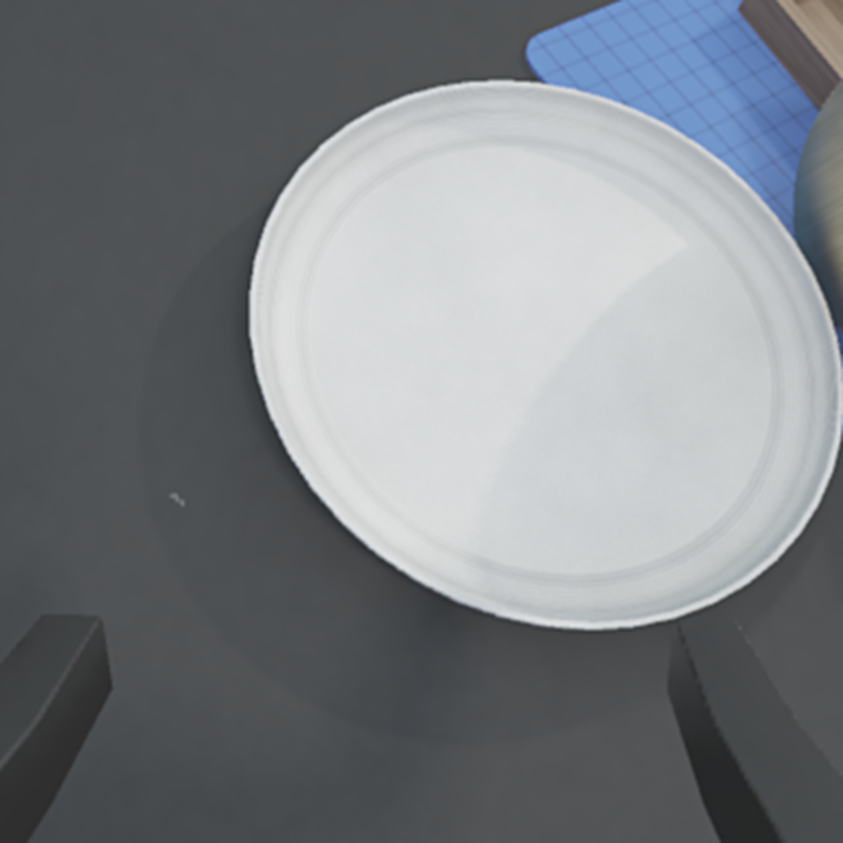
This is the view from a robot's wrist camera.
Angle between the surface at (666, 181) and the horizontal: 21°
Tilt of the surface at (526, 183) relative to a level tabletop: 0°
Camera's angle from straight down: 25°
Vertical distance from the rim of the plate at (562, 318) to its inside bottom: 0.5 in
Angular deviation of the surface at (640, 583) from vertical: 69°
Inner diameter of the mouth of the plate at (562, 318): 6.4 in
